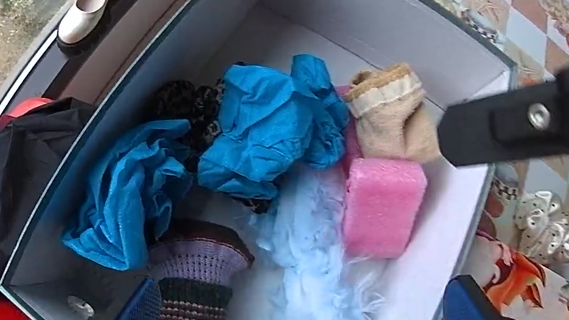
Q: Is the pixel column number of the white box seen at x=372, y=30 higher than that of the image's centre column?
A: yes
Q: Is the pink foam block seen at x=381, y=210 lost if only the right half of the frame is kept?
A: no
